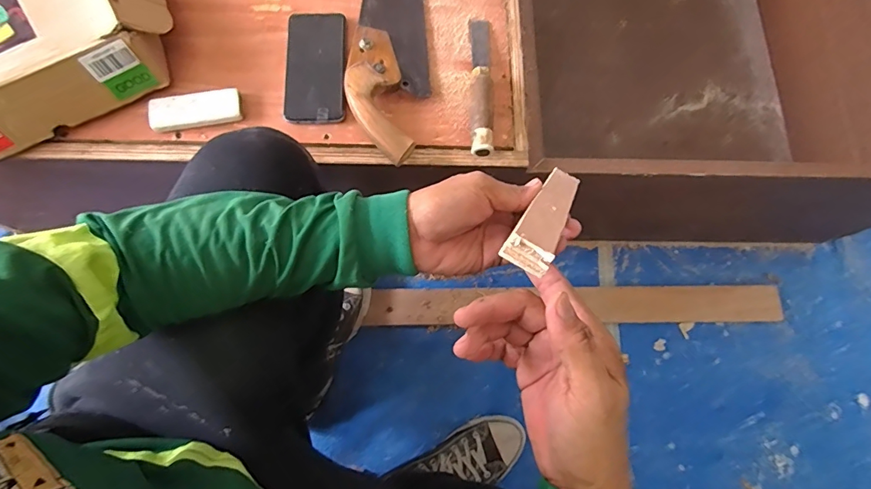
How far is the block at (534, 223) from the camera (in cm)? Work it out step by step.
Endpoints: (572, 176), (519, 267)
True size ≈ 8.8 cm
Size in pixels = √((572 - 519)² + (267 - 176)²) = 105 px
Focal length ≈ 450 px
Distance = focal length × true size / size in pixels = 450 × 8.8 / 105 = 37.7 cm
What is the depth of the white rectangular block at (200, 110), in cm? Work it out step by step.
Endpoints: (147, 117), (240, 103)
True size ≈ 11.4 cm
Size in pixels = √((240 - 147)² + (117 - 103)²) = 94 px
Distance = focal length × true size / size in pixels = 450 × 11.4 / 94 = 54.6 cm
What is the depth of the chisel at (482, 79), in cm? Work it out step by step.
Endpoints: (480, 19), (480, 156)
True size ≈ 17.1 cm
Size in pixels = 156 - 19 = 137 px
Distance = focal length × true size / size in pixels = 450 × 17.1 / 137 = 56.2 cm
